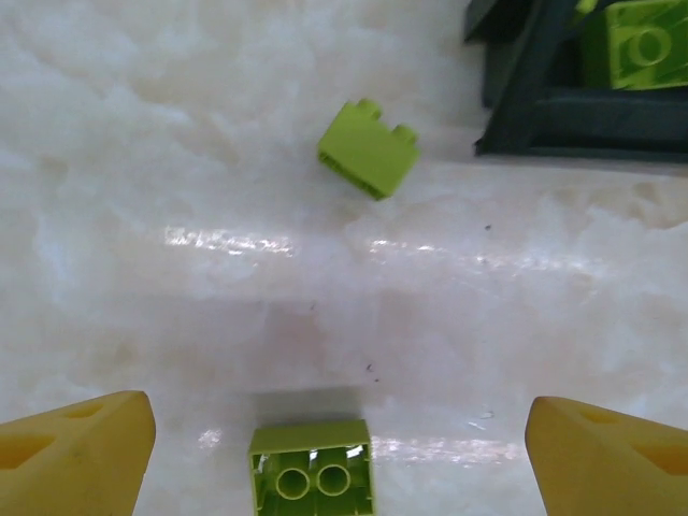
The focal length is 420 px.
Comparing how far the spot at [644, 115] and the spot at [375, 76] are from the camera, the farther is the spot at [375, 76].
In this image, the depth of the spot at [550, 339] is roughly 0.19 m.
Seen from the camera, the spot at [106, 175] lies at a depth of 0.17 m.
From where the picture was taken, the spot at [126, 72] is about 0.17 m away.
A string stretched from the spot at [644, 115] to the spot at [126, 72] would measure 0.19 m.
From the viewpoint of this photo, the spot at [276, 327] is 0.18 m away.
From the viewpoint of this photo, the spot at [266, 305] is 0.18 m away.
